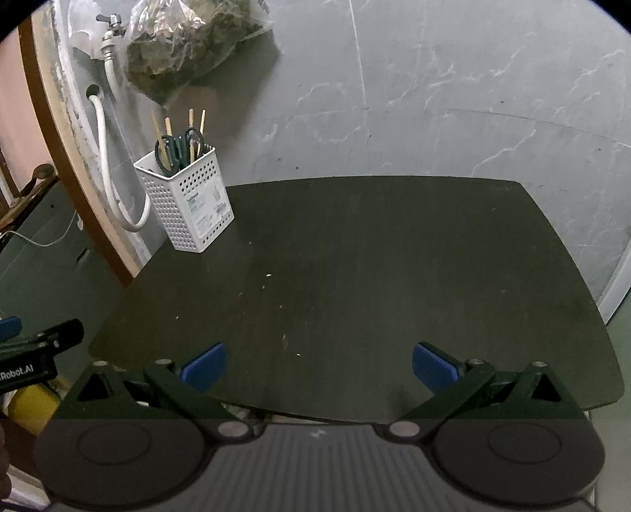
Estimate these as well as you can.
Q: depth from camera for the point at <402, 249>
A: The point at <402, 249> sits about 40.1 cm away.
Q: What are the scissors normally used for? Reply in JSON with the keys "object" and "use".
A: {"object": "scissors", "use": "cutting things such as paper or packaging"}
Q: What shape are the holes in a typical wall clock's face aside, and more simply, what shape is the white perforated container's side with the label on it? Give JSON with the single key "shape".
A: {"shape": "roughly rectangular"}
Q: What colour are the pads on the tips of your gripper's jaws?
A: The pads on the gripper's jaws are blue.
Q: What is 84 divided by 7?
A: 84 divided by 7 is 12.
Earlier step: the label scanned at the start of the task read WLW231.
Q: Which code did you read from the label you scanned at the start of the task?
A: The code read from the label was WLW231.
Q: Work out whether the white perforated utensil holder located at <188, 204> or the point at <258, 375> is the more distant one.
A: The white perforated utensil holder located at <188, 204> lies farther out.
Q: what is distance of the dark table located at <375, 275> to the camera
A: It's 37.2 cm away.
